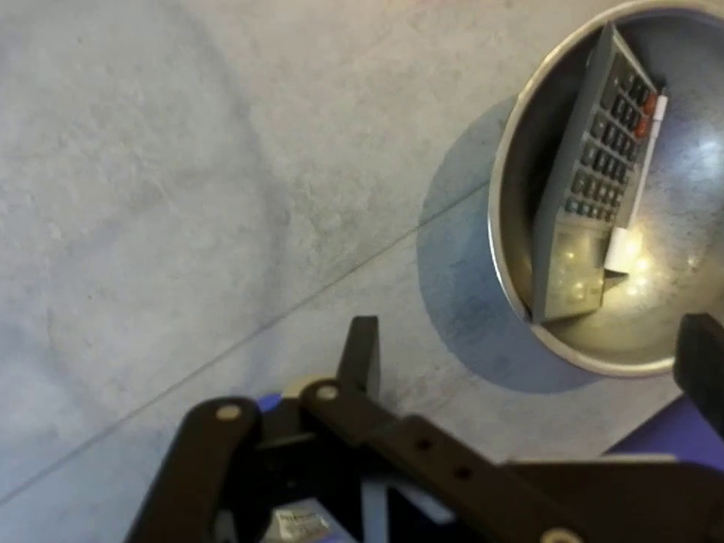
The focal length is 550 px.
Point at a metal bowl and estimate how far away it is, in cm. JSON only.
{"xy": [719, 213], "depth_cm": 35.8}
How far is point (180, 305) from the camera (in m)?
0.310
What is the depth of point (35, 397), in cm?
29.9
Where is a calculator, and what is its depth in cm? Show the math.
Position in the image: (596, 178)
Edges: (547, 320), (637, 59)
Apparent span = √((637 − 547)² + (320 − 59)²) = 276 px
Real span ≈ 14.5 cm
Depth = focal length × real span ÷ apparent span = 550 × 14.5 ÷ 276 = 28.9 cm
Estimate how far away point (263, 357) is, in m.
0.331
